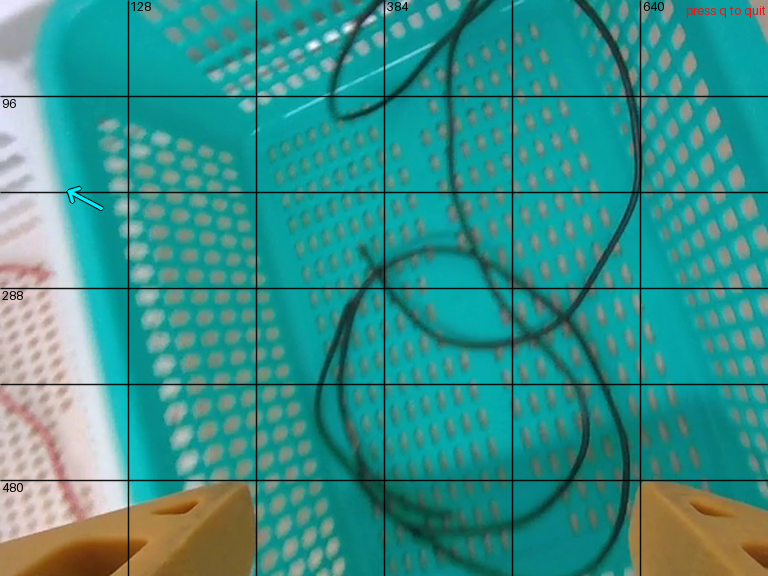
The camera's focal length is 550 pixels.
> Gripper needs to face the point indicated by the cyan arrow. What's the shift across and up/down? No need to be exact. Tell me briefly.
Translate 16 cm left and 1 cm up.
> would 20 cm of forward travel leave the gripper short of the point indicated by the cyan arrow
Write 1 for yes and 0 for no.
0
